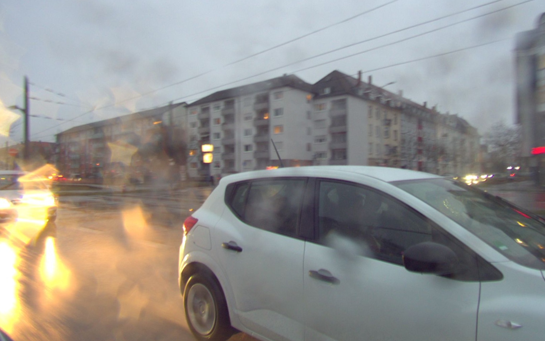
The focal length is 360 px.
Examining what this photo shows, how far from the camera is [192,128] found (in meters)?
72.5

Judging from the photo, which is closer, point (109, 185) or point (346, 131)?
point (109, 185)

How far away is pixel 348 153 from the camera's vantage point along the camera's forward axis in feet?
185

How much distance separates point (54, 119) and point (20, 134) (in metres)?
2.56

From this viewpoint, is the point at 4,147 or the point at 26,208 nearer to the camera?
the point at 26,208

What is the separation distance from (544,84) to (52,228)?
133 feet

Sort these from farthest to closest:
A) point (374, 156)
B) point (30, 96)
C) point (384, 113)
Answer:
1. point (384, 113)
2. point (374, 156)
3. point (30, 96)

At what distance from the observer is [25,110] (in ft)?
86.7

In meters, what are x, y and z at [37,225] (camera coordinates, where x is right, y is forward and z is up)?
(-7.00, 10.98, -1.59)

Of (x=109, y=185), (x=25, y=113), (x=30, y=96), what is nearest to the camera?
(x=25, y=113)

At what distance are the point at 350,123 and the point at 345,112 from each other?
2009 mm

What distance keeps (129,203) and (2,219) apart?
17.2 metres

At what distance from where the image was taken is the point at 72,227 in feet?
33.2

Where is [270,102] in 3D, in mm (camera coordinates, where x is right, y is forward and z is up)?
(-274, 58142, 10888)

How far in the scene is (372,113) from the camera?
62.9 m

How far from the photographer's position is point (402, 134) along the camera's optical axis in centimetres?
7314

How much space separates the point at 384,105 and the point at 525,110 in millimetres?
31502

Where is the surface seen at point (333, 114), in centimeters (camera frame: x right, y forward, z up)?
(995, 5741, 885)

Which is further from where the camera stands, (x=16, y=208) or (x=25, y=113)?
(x=25, y=113)

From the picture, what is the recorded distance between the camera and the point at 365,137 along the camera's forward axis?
199ft

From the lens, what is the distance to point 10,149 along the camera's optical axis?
92.0 ft

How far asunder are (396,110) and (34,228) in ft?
226

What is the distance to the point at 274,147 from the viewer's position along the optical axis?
189 ft
